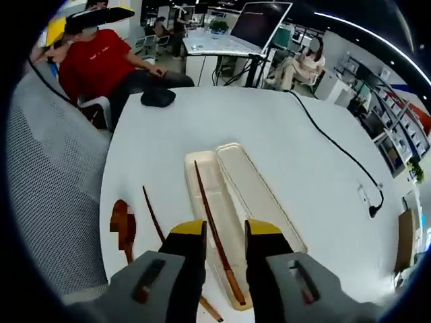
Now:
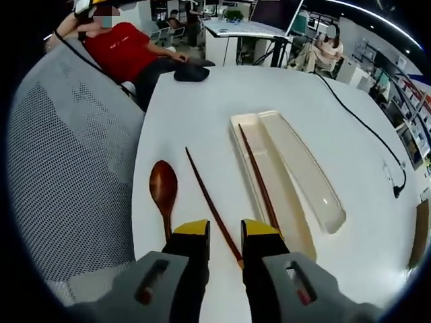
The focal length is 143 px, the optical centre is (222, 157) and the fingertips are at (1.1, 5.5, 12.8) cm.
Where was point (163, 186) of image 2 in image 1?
[123, 225]
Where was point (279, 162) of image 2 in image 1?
[230, 202]
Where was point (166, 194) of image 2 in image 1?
[126, 233]
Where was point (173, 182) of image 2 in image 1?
[131, 221]
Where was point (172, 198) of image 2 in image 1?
[131, 236]
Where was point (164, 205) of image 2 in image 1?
[125, 242]
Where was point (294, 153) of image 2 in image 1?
[251, 190]
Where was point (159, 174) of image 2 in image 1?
[118, 214]
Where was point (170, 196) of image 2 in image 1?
[129, 235]
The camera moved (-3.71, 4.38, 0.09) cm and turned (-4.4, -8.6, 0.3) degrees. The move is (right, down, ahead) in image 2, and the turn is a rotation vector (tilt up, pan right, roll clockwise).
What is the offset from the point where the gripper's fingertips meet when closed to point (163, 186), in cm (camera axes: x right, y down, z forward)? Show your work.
In image 1: (123, 225)
Lens distortion: too large to triangulate
Depth ≈ 16.7 cm
Right of the camera ≈ -7.5 cm
Down from the camera ≈ 3.7 cm
Offset = (right, down, depth) - fingertips = (-7.5, 3.7, 16.7) - (1.1, 5.5, 12.8) = (-8.6, -1.8, 3.9) cm
Is that point where the fingertips would close? no
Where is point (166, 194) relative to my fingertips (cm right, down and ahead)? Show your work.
In image 1: (126, 233)
Lens distortion: too large to triangulate
Depth ≈ 16.4 cm
Right of the camera ≈ -7.0 cm
Down from the camera ≈ 4.7 cm
Offset = (right, down, depth) - fingertips = (-7.0, 4.7, 16.4) - (1.1, 5.5, 12.8) = (-8.1, -0.8, 3.6) cm
Is that point where the fingertips would close? no
